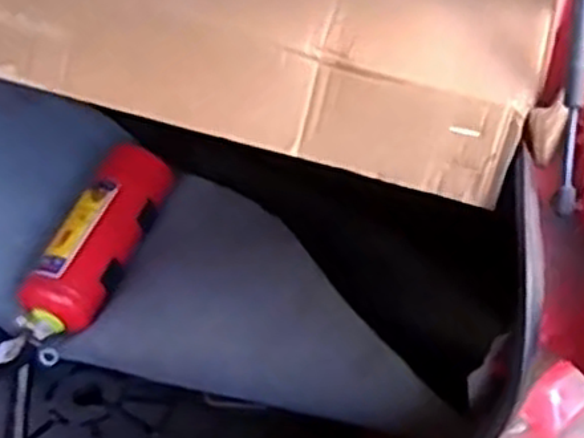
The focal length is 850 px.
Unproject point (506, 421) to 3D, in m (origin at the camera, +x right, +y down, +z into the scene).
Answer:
(0.196, 0.185, 0.749)

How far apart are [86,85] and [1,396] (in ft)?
2.10

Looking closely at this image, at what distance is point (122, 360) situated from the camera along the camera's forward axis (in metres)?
1.22

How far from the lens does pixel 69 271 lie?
4.170 feet

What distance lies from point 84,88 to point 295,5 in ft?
0.71

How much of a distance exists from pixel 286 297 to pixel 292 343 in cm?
6.0

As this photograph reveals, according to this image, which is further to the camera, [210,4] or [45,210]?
[45,210]

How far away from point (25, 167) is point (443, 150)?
78.5 cm

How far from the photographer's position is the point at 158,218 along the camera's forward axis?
1.37 m

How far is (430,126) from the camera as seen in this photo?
816 millimetres

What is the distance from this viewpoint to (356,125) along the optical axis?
833mm

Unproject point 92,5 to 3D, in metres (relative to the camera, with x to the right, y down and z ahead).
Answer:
(-0.182, -0.196, 0.834)

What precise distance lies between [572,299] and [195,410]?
68.5cm

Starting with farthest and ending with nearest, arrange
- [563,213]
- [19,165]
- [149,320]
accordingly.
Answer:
1. [19,165]
2. [149,320]
3. [563,213]

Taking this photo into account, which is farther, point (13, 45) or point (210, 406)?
point (210, 406)

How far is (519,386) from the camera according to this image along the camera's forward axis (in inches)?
29.20

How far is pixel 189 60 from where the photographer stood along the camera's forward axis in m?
0.84

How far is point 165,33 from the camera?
83.7 cm

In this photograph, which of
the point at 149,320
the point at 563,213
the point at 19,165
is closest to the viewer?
the point at 563,213

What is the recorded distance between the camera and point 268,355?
113.1cm

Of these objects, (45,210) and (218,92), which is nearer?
(218,92)

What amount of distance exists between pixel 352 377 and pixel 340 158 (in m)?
0.36

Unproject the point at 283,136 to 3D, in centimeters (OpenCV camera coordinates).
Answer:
(-0.7, -8.0, 84.1)
